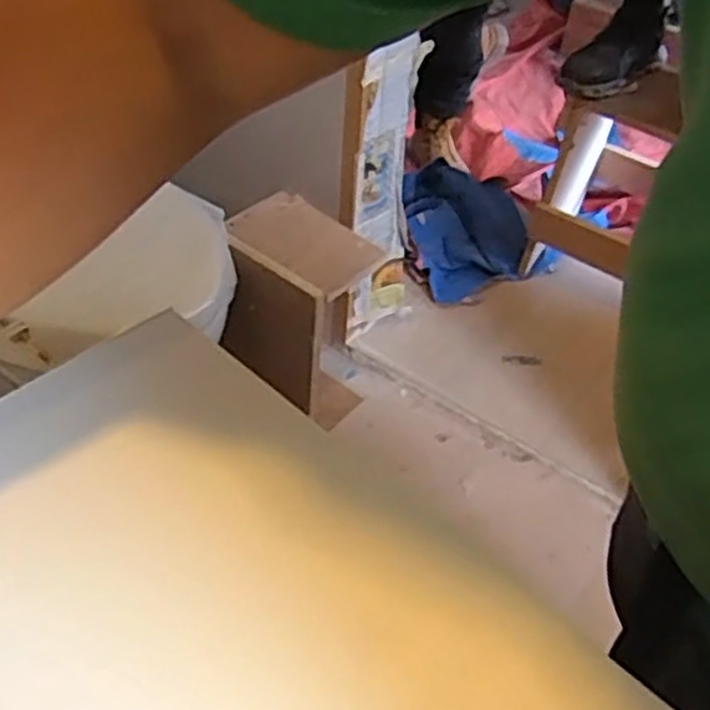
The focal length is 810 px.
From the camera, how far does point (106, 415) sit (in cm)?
34.6

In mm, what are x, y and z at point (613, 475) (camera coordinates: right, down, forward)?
(468, 218, 1473)

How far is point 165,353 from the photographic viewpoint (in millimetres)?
379

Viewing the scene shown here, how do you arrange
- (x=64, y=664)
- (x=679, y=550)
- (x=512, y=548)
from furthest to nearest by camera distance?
(x=512, y=548)
(x=679, y=550)
(x=64, y=664)

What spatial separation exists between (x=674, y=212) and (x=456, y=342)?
140.3 cm

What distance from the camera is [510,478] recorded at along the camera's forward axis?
148.1 cm

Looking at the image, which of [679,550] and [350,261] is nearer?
[679,550]

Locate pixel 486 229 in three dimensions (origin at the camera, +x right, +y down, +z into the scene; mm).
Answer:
(312, -297, 1912)

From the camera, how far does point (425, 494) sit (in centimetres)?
146.5

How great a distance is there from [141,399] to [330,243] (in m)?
0.952

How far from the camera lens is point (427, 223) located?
180.9cm

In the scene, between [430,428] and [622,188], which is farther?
[622,188]

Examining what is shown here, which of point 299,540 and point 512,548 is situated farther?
point 512,548

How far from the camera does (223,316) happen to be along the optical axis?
1.182 meters

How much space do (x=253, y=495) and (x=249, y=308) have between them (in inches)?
35.06

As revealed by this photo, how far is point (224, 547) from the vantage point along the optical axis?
0.316 meters

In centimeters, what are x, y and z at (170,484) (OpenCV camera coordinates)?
(-7.5, 5.2, 33.0)

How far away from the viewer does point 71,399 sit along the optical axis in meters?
0.351

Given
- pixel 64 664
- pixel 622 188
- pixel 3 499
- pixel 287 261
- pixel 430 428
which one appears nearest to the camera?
pixel 64 664

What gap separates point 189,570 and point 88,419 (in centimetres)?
8.1

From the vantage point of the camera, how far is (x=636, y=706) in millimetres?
277

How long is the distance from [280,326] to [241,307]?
0.209ft

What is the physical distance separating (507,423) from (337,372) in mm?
348
